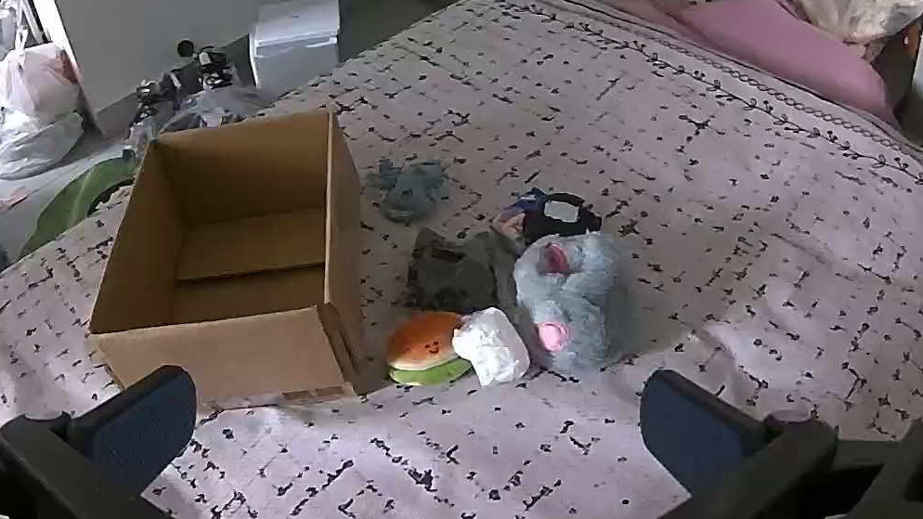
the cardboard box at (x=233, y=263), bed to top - 8 cm.
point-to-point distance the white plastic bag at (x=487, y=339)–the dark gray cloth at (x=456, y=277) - 9 cm.
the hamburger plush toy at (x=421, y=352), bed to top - 2 cm.
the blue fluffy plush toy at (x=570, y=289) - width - 6 cm.
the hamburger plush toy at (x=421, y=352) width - 4 cm.
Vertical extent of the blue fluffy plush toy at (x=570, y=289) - 6 cm.
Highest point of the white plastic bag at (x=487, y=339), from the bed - 5 cm.
